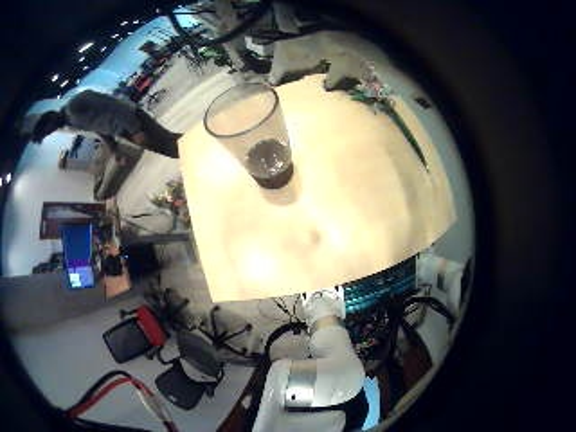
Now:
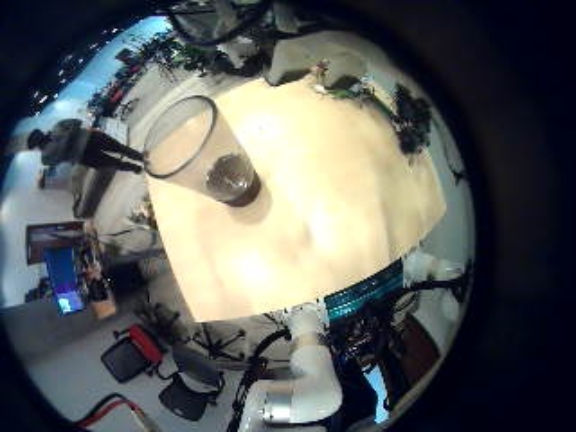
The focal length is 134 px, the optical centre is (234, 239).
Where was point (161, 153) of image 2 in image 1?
[219, 121]
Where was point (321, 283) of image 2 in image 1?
[342, 269]
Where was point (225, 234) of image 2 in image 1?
[256, 214]
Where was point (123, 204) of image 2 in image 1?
[146, 188]
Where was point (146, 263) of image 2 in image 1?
[162, 249]
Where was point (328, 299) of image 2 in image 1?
[346, 290]
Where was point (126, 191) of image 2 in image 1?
[151, 177]
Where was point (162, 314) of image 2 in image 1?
[171, 299]
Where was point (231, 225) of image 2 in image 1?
[262, 206]
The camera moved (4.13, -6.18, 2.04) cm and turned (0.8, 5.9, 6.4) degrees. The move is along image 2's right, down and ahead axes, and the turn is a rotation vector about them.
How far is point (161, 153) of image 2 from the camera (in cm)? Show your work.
In image 1: (219, 121)
Lens distortion: too large to triangulate
Estimated depth ≈ 16.7 cm
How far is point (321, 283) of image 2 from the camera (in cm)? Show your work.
In image 1: (342, 269)
Lens distortion: too large to triangulate
Estimated depth ≈ 31.2 cm
